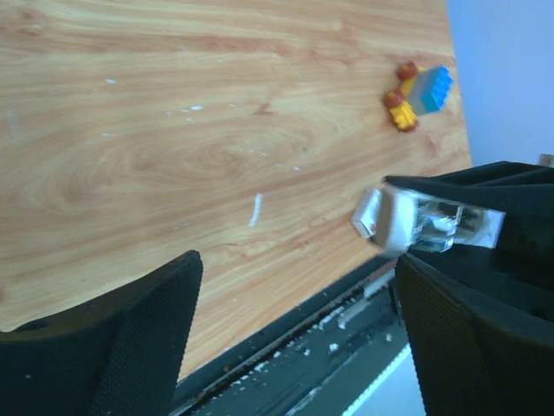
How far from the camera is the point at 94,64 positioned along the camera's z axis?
0.273 meters

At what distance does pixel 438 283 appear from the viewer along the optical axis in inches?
4.07

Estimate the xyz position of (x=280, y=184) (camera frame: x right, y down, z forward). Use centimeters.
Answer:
(0.5, -2.4, 38.5)

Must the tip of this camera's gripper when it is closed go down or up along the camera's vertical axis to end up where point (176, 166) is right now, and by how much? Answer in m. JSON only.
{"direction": "up", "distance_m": 0.053}

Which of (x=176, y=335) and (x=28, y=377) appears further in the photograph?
(x=176, y=335)

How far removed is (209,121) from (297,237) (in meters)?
0.148

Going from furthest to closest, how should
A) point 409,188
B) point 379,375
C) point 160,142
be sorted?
point 379,375 > point 160,142 > point 409,188

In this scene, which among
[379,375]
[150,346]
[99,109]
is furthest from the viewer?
[379,375]

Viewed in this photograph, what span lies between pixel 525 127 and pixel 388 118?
13.32 inches

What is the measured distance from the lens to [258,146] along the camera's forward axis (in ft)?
1.207

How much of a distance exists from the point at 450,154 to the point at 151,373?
67.3cm

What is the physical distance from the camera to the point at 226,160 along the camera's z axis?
0.343 metres

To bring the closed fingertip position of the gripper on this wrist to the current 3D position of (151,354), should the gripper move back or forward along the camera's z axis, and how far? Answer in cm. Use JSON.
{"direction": "back", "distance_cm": 4.6}

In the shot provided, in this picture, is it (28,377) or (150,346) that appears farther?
(150,346)

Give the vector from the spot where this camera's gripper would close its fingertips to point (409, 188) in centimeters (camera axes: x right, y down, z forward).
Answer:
(5.5, -2.9, 2.5)

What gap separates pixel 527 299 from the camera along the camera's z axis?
146 millimetres

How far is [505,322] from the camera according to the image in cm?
7.5

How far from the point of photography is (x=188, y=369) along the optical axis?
30.8 centimetres

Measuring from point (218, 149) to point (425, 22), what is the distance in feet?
1.610

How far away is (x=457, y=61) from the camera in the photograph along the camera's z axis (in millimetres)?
722

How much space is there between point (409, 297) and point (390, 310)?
0.406 metres

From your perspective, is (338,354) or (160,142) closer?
(160,142)

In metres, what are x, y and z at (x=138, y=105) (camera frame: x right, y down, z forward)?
(-0.106, -0.078, 0.292)

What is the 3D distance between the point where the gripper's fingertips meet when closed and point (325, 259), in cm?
28.2

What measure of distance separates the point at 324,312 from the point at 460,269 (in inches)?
10.95

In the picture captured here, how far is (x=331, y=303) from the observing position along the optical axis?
1.419ft

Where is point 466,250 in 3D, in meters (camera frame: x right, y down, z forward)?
(0.093, 0.021, 0.178)
